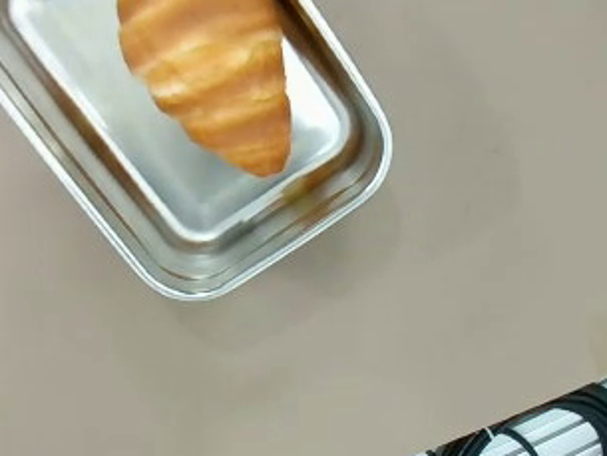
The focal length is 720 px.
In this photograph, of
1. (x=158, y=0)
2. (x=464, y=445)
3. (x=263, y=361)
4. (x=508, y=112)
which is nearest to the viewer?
(x=158, y=0)

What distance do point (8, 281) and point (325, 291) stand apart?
170mm

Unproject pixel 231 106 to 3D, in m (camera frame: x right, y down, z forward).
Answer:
(-0.030, -0.053, 0.308)

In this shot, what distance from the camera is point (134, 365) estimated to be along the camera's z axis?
1.259 feet

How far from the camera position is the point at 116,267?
366 mm

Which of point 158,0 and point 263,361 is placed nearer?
point 158,0

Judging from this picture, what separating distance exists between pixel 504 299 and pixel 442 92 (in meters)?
0.12

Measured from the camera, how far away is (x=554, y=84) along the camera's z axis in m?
0.35

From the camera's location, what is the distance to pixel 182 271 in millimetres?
353

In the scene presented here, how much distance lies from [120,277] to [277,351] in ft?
0.31

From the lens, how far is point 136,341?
37.9 cm

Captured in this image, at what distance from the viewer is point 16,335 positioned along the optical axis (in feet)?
1.23

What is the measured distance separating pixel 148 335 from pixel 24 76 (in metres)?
0.15

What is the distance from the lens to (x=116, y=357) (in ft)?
1.25

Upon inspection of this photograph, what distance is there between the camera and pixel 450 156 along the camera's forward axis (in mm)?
359

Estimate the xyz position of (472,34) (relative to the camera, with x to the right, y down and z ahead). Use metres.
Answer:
(0.083, -0.096, 0.341)

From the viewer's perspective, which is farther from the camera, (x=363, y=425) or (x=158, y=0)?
(x=363, y=425)

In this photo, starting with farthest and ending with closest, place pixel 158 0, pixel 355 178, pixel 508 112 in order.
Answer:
pixel 508 112 > pixel 355 178 > pixel 158 0

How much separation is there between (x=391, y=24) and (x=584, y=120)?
11.3 centimetres

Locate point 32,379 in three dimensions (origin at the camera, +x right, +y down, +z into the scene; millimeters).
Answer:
(-154, 84, 383)

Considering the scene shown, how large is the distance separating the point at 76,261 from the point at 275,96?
0.14 m

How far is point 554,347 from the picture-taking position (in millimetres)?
398

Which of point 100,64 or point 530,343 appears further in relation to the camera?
point 530,343
